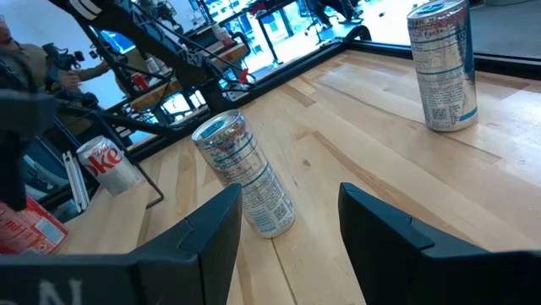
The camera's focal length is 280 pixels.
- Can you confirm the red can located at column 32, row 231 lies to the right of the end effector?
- no
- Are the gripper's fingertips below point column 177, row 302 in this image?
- No.
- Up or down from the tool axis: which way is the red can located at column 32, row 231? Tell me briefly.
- Move the gripper down.
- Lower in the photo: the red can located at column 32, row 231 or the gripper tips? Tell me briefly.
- In the photo, the red can located at column 32, row 231 appears lower than the gripper tips.
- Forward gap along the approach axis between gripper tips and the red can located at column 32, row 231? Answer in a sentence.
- Ignoring sideways offset, the red can located at column 32, row 231 is ahead of the fingertips along the approach axis by 0.206 meters.
